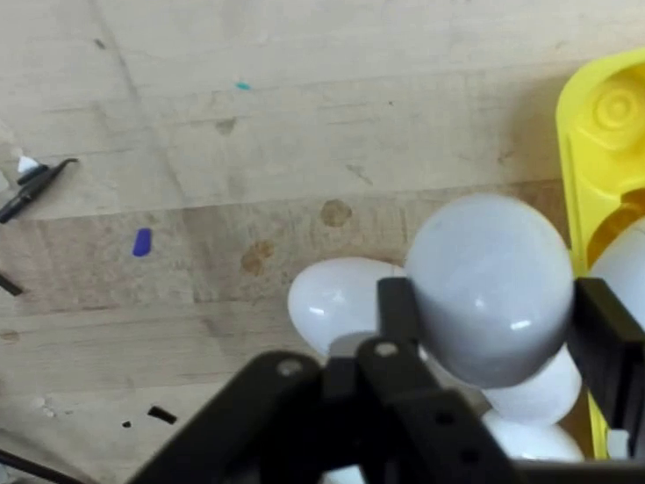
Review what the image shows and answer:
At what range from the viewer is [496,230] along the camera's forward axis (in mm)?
156

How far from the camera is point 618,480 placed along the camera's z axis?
0.297ft

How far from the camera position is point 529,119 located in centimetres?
23.8

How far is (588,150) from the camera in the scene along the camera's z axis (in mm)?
229

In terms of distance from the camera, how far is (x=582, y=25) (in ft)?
0.724

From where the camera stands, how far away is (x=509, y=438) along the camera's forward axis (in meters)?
0.277

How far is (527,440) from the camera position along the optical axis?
0.277 metres

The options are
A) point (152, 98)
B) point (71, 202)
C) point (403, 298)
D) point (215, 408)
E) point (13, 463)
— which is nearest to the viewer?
point (215, 408)

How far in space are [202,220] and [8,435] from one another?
0.549ft

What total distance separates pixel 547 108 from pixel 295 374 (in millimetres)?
167

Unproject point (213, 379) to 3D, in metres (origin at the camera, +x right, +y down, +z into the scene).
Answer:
(-0.052, 0.066, 0.312)

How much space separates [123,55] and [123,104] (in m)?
0.018

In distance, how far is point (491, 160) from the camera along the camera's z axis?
0.248 meters

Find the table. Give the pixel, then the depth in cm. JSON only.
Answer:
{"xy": [251, 130], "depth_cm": 24.9}

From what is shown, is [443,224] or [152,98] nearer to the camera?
[443,224]

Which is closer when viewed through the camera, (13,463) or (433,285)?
(433,285)

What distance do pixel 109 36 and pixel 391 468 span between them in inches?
7.56

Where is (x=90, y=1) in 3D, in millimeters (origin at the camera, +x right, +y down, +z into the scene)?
(-79, -83, 231)
